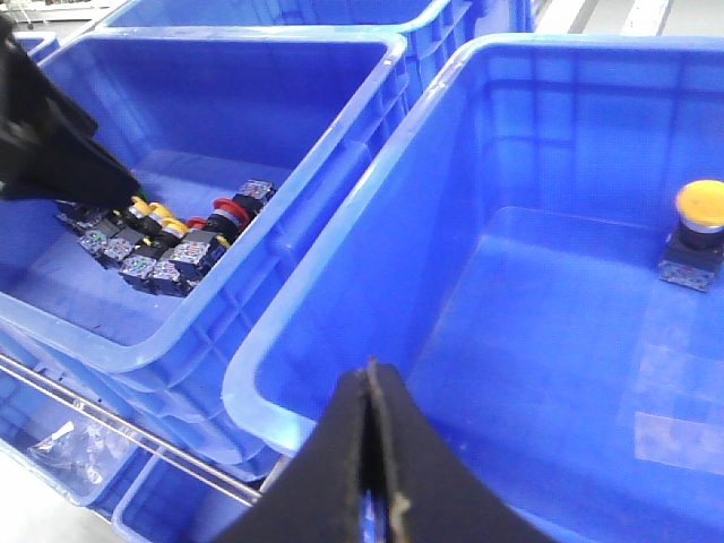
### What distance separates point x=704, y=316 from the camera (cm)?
37

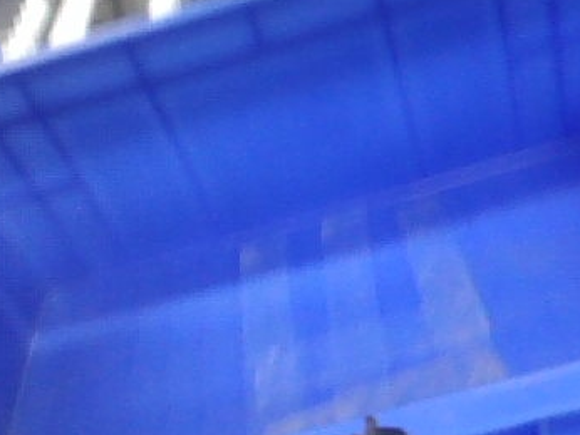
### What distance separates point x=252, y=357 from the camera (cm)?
44

